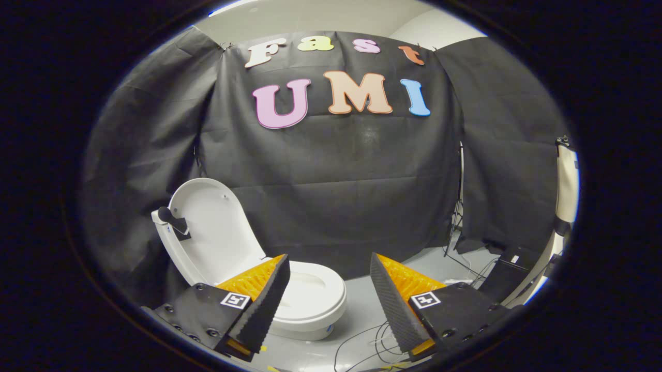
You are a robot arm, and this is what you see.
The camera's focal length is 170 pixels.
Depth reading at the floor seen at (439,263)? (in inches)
Around 34.3 inches.

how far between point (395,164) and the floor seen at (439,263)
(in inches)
Around 31.7 inches.

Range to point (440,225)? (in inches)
Around 38.5 inches.

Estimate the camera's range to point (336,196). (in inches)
Around 31.1 inches.

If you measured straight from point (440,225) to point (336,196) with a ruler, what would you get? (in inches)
Around 30.3 inches.

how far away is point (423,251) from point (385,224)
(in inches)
Around 20.6 inches.

